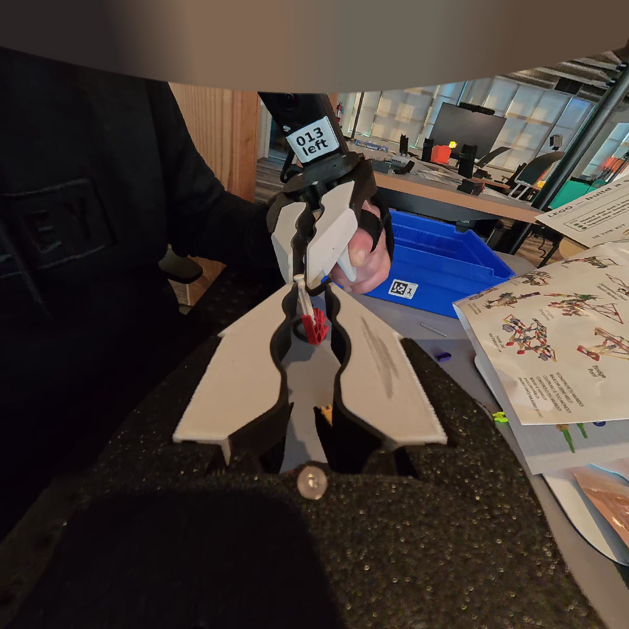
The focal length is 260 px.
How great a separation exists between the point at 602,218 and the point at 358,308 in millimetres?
394

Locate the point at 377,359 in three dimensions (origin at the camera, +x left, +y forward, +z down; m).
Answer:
(-0.021, 0.086, 0.015)

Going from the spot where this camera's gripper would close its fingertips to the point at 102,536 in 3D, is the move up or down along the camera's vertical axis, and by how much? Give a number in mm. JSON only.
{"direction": "down", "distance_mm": 55}

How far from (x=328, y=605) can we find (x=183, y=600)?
0.021 m

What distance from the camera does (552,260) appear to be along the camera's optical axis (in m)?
2.344

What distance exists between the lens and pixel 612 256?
0.802ft

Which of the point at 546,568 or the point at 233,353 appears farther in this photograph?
the point at 233,353

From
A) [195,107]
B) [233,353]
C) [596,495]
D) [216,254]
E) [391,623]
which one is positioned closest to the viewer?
[391,623]

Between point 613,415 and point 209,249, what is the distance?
47.1 centimetres

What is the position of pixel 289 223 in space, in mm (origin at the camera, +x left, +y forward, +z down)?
(18, 194, -67)

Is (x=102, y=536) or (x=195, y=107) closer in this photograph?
(x=102, y=536)

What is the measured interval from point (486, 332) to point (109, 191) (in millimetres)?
323

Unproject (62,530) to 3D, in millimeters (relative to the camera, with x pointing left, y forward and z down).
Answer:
(140, 146, 120)

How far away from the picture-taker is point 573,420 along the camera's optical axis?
154mm

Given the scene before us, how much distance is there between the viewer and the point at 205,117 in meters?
0.622

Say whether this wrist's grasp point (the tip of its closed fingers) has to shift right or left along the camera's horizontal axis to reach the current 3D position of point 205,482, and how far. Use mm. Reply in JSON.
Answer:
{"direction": "left", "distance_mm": 22}

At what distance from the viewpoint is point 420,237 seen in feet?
1.880

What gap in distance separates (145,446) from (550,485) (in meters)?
0.339

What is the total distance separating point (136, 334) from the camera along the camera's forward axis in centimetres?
24.3

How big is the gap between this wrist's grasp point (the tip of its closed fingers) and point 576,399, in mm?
173

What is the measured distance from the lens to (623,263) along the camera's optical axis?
234 millimetres

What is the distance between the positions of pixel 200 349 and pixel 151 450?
0.035 m

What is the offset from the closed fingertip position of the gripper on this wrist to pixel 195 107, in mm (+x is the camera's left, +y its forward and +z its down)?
(278, 463, -467)

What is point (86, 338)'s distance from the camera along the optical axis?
195 mm

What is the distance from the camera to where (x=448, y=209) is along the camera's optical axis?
0.810 m

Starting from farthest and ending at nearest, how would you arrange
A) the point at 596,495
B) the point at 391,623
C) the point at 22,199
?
1. the point at 596,495
2. the point at 22,199
3. the point at 391,623

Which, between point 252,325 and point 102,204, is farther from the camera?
point 102,204
